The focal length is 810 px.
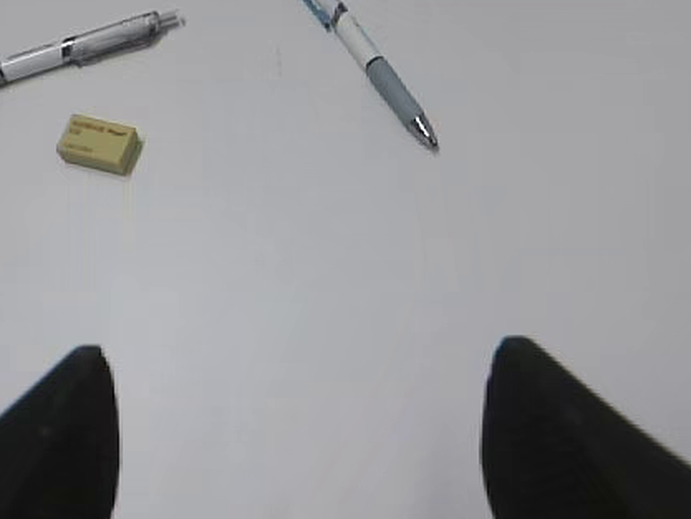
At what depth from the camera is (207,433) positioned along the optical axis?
0.33 m

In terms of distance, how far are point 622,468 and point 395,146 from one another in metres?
0.31

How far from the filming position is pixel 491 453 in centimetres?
11.9

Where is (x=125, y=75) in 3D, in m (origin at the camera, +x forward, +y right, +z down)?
(0.405, -0.112, -0.093)

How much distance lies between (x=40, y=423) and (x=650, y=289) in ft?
1.04

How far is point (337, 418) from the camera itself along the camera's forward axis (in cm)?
33.7

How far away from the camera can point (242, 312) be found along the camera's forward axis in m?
0.35

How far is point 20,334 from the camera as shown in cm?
35.0

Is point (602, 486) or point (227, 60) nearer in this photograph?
point (602, 486)

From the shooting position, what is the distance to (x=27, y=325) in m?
0.35

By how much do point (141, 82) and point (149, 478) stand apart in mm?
195

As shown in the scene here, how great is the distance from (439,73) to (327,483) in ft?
0.68

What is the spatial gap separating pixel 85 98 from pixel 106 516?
32.2cm

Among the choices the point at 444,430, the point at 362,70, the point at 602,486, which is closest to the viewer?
the point at 602,486

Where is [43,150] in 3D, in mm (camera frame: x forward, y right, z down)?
(387, -146, -53)

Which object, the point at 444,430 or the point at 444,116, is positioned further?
the point at 444,116

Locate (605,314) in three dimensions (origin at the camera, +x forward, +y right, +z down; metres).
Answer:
(0.357, 0.112, 0.023)

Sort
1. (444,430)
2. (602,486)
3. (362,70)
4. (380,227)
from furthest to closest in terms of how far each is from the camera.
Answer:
(362,70) > (380,227) > (444,430) > (602,486)

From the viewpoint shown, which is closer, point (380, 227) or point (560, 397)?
point (560, 397)

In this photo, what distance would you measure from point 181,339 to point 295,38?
16.9cm

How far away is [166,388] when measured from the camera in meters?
0.34

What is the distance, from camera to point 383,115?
39.8cm

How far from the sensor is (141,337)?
0.35 meters
